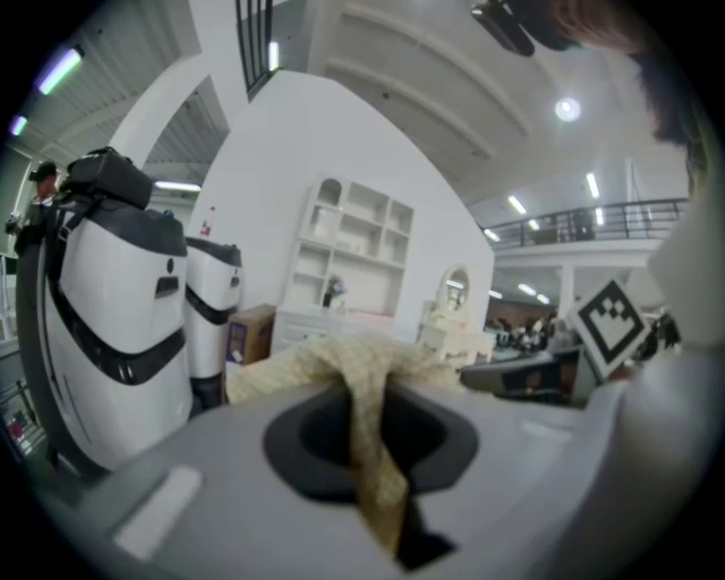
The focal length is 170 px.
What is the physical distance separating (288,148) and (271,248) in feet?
3.367

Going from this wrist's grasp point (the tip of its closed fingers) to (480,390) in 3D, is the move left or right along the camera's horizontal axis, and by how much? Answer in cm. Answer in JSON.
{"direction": "right", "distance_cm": 11.1}

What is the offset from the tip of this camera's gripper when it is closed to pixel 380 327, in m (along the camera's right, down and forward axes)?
(0.106, 0.203, 1.017)

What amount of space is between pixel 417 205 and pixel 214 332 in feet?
7.224

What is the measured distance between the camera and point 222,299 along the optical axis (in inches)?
33.93

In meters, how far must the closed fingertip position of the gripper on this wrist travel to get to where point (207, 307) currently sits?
1.100

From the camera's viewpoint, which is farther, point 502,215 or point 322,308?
point 502,215

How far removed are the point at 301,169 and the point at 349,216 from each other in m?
0.693

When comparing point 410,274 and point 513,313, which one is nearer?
point 410,274

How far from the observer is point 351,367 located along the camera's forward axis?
0.299ft

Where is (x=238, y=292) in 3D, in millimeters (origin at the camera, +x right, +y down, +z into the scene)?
(-924, 22, 1103)

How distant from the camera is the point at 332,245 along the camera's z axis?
4.305 feet

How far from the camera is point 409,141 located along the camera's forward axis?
177.4 centimetres

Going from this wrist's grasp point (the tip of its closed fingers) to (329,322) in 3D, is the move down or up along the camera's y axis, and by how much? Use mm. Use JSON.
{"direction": "down", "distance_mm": 142}

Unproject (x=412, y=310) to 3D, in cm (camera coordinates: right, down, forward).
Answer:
(56.4, 23.9, 188.4)

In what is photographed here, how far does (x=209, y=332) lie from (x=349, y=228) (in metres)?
1.394

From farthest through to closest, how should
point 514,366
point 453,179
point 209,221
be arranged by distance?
point 453,179, point 209,221, point 514,366

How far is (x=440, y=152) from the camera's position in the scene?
4.017 m

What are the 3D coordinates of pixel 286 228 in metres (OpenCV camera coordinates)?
(-0.674, -0.541, 1.372)

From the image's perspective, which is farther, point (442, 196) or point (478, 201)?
point (478, 201)

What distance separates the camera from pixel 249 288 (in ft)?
4.260

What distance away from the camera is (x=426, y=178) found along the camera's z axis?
6.154ft

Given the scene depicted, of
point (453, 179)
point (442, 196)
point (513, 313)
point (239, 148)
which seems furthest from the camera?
point (513, 313)

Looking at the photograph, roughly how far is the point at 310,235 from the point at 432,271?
1.424 m

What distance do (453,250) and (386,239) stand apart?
1000 millimetres

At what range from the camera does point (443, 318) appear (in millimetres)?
1905

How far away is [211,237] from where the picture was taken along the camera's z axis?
1.152 m
